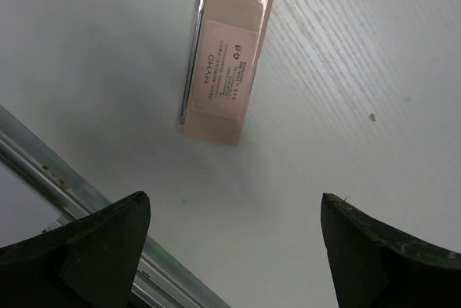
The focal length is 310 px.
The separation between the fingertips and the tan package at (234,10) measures 12.3 cm.
